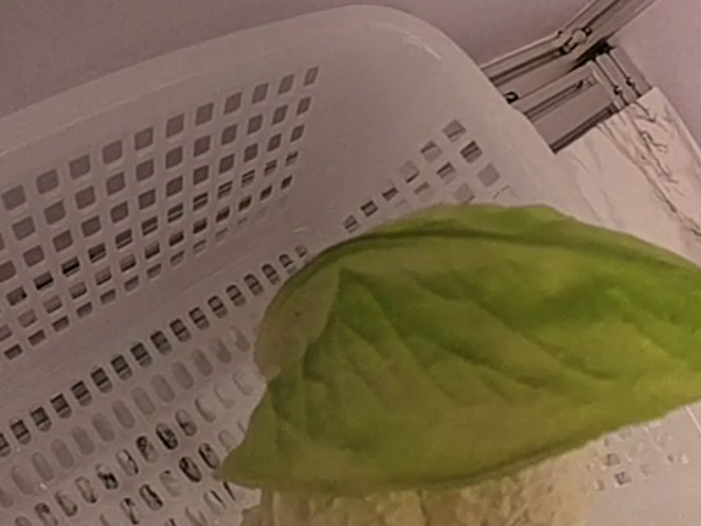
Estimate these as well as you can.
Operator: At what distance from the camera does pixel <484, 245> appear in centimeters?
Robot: 7.7 cm
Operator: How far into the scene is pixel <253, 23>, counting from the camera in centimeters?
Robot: 19.0 cm
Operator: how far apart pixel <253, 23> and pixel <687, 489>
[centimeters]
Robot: 24.0 cm
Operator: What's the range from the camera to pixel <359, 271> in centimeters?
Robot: 8.5 cm
